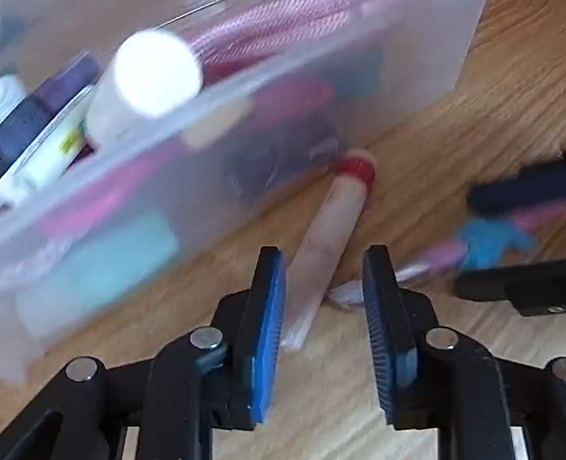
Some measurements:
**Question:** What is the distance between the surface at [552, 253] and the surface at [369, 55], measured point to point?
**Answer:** About 0.114 m apart.

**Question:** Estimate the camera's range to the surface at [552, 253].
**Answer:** It's about 0.152 m away.

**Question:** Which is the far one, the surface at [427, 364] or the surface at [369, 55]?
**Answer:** The surface at [369, 55] sits farther back.

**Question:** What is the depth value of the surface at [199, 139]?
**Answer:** It's about 0.108 m away.

